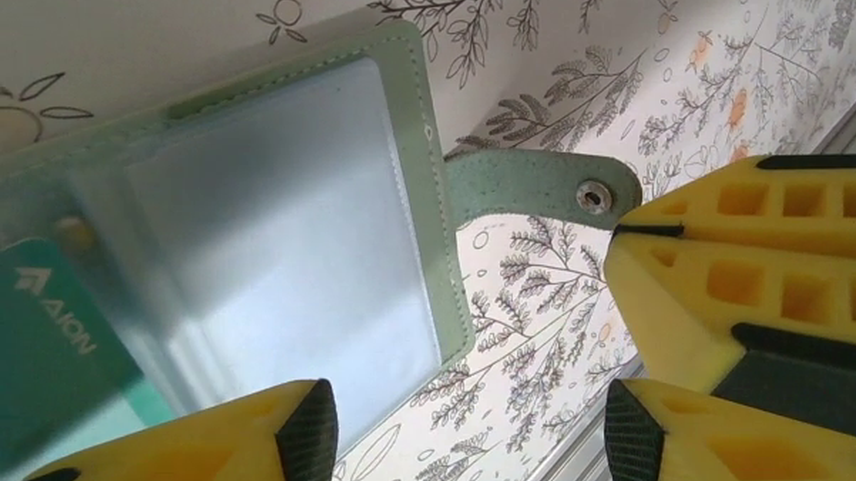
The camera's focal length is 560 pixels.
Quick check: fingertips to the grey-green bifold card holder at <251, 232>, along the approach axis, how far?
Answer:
Roughly 2.9 centimetres.
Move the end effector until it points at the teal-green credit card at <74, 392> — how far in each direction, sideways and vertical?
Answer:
That's 6.6 centimetres left and 0.3 centimetres up.
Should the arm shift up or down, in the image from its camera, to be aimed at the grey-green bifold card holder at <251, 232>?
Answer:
Up, as the camera sees it.
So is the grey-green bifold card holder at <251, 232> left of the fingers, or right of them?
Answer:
Left.
